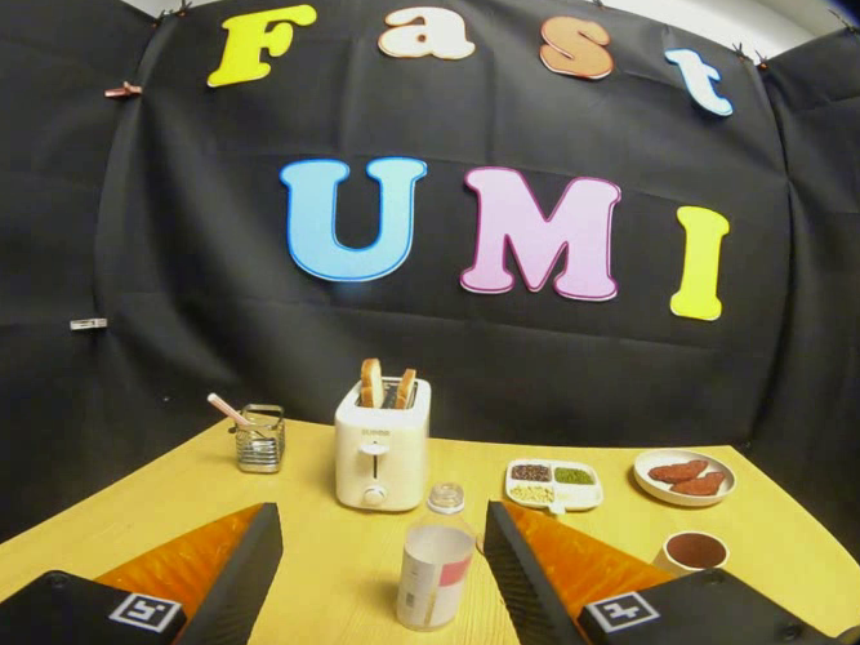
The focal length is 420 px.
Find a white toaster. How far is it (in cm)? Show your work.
Position in the image: (378, 431)
Endpoints: (335, 445), (427, 445)
Apparent size = 427 - 335 = 92 px
True size ≈ 12.8 cm
Depth = focal length * true size / apparent size = 420 * 12.8 / 92 = 58.4 cm
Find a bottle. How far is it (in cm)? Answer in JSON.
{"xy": [441, 541], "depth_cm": 31.0}
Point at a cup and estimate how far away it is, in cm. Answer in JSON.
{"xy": [694, 550], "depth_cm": 31.3}
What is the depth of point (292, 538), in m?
0.506
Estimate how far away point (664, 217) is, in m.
0.804
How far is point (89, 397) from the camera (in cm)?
89.9
